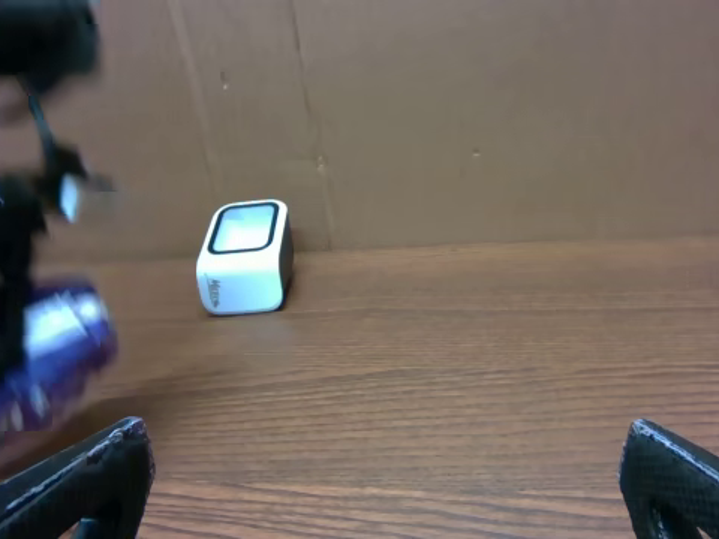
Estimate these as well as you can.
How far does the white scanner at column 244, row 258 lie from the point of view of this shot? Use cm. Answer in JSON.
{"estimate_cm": 51.6}
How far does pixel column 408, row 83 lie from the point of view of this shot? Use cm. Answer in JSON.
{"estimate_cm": 55.4}
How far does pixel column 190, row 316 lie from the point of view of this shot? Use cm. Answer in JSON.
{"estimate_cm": 54.6}
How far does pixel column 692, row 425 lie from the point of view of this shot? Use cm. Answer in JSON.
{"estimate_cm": 31.4}
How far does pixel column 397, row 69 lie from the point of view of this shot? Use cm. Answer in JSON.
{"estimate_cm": 54.9}
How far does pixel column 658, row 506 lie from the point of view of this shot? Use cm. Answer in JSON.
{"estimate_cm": 8.0}
